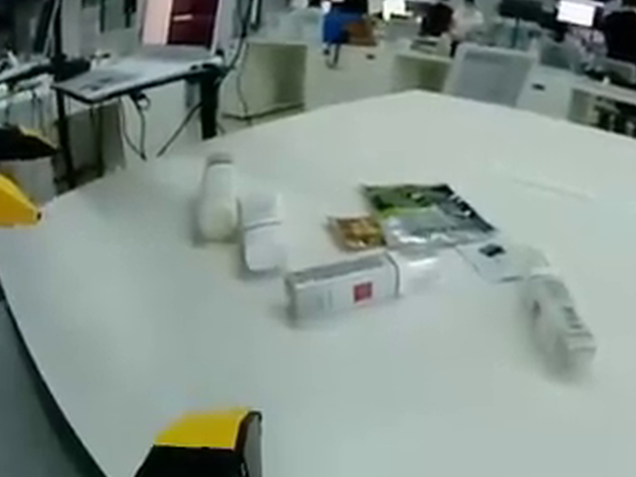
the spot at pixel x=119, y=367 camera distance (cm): 27.0
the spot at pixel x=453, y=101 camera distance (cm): 108.0
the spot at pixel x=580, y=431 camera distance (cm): 19.5
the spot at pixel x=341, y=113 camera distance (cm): 90.1
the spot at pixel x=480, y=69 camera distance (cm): 170.2
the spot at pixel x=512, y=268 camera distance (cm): 35.1
